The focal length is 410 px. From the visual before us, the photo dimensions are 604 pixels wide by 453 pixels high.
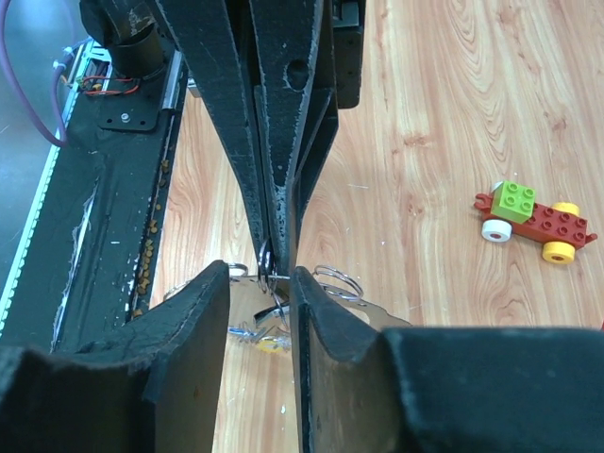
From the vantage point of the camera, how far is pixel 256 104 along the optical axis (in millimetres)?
134

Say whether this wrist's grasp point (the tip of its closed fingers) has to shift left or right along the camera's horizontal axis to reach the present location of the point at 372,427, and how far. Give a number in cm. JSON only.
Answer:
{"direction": "right", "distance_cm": 2.3}

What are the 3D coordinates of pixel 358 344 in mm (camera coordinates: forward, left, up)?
(77, -10, -22)

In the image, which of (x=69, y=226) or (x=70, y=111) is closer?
(x=69, y=226)

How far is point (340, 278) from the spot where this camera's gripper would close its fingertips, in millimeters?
277

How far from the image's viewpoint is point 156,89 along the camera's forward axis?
1.597ft

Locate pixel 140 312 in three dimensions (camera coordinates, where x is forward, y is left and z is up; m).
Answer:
(0.396, 0.163, -0.087)

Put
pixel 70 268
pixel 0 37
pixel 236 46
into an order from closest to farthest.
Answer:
pixel 236 46, pixel 0 37, pixel 70 268

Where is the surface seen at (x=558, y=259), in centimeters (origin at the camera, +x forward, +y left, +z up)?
(43.2, -26.2, -3.3)

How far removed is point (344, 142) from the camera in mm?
484

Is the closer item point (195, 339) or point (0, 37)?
point (195, 339)

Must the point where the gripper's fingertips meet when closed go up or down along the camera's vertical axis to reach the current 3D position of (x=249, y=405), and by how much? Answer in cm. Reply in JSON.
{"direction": "down", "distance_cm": 14.6}

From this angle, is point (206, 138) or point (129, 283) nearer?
point (129, 283)

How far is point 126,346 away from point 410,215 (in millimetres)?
410

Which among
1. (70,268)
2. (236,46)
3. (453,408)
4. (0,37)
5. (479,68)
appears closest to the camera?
(453,408)

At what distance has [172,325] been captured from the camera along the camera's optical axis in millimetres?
87

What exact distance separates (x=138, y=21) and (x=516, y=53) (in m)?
0.48

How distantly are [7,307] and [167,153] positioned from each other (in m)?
0.23

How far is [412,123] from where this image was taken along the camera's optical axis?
50.1 centimetres

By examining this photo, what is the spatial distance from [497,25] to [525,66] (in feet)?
0.25

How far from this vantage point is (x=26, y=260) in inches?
15.67

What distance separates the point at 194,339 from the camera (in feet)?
0.28

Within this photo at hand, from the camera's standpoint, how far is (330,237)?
43.6cm

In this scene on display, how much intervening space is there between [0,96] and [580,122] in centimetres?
71.9

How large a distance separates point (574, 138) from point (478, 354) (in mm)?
580

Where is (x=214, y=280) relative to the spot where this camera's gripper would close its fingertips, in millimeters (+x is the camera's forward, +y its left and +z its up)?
(-26, 10, 1)

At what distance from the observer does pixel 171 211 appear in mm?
435
